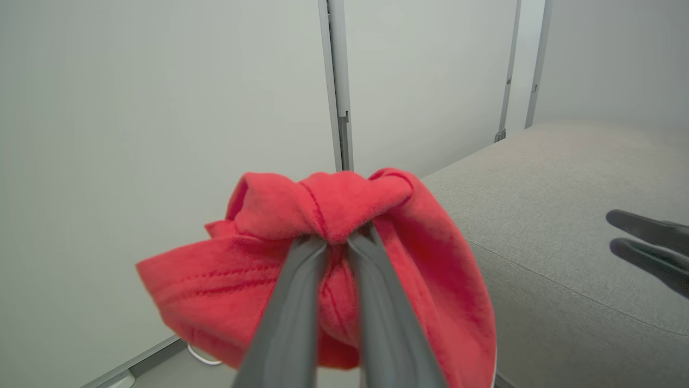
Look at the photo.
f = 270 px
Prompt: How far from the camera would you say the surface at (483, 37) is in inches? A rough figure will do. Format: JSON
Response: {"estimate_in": 44}

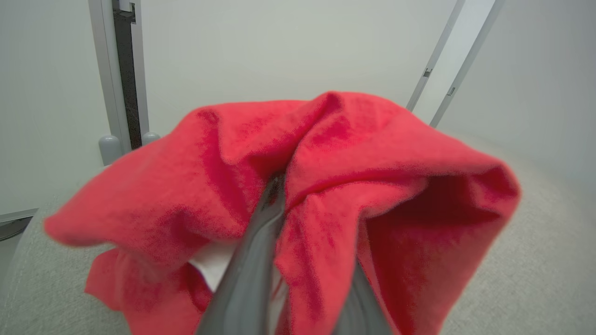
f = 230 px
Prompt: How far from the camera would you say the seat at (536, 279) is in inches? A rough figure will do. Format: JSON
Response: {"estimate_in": 8}

